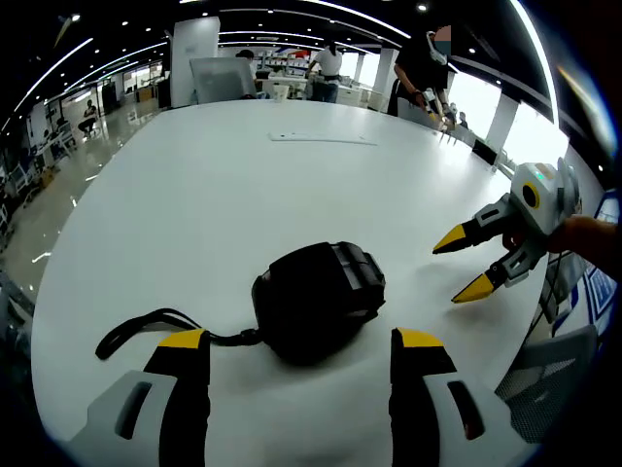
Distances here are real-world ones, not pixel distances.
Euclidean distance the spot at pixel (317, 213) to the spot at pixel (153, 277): 21.8 centimetres.
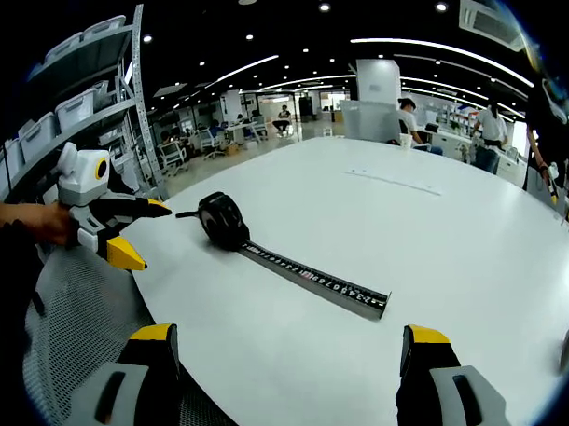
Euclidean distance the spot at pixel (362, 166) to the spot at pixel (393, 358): 58.7 centimetres.
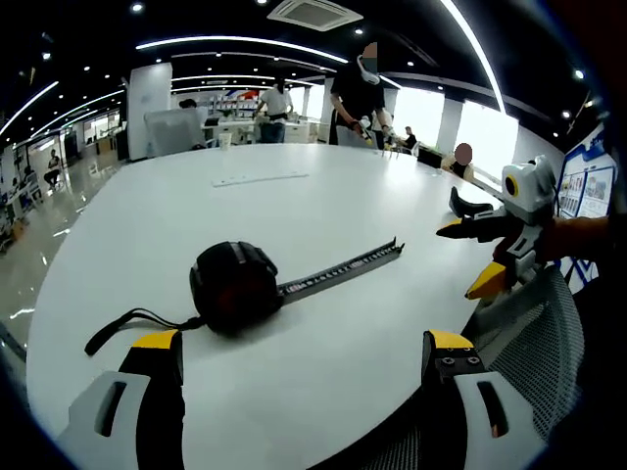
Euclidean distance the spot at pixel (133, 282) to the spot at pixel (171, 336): 22.4 centimetres.
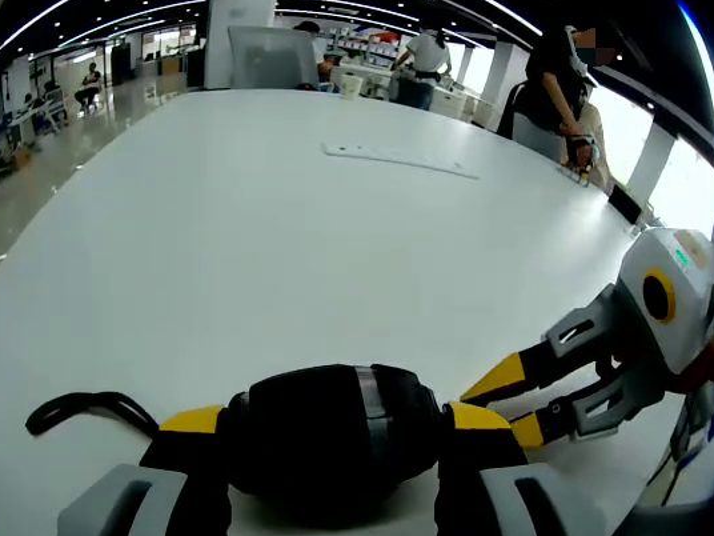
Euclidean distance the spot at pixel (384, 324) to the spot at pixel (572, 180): 130.0 centimetres.
